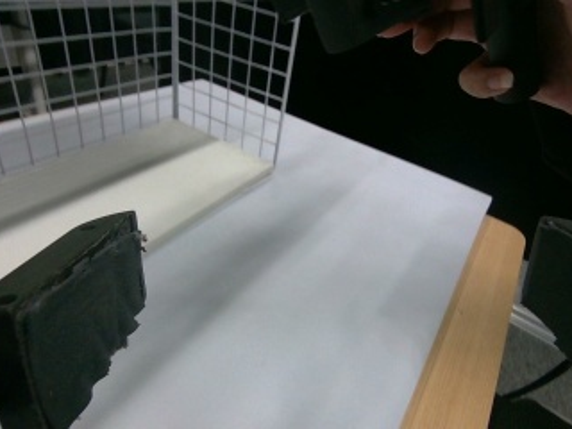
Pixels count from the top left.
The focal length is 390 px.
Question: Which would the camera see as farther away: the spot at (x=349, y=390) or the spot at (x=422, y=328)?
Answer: The spot at (x=422, y=328)

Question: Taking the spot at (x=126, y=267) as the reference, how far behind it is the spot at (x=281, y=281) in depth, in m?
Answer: 0.240 meters

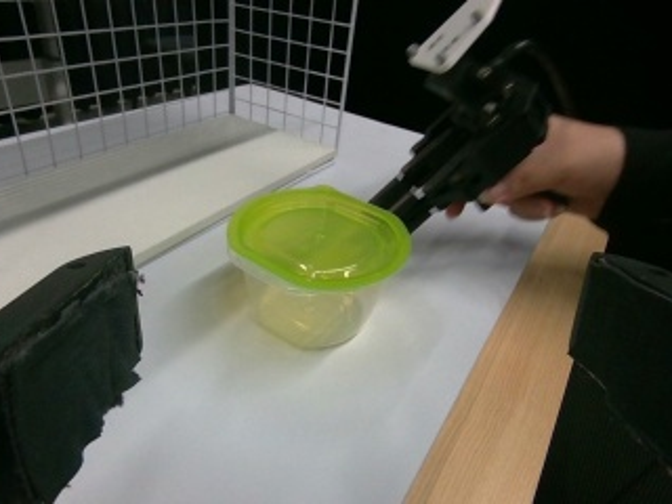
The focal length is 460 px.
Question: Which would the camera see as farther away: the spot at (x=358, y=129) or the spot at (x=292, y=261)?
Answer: The spot at (x=358, y=129)

